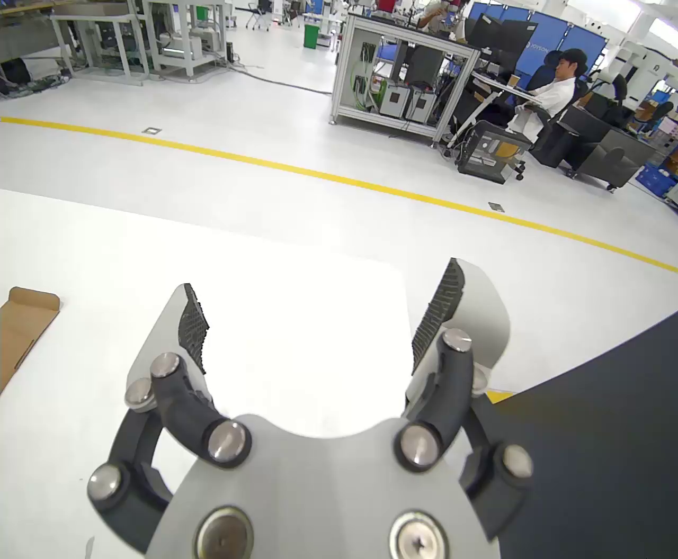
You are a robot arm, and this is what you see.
From the viewpoint of this photo, pixel 275,415 is 0.28 m away.
The vector from the counter @ 105,239 to pixel 112,332 has a length of 0.18 m.
Going straight from pixel 433,123 to pixel 180,77 covers 3.05 m.
The z-distance from the camera to the counter @ 105,239 is 0.40 m.
Comparing pixel 112,332 with pixel 433,123, the nearer to the camera is pixel 112,332.
From where the picture was taken, pixel 283,138 is about 2.24 m away.
In this photo, of pixel 321,246 and pixel 359,133, the more distant one is pixel 359,133.
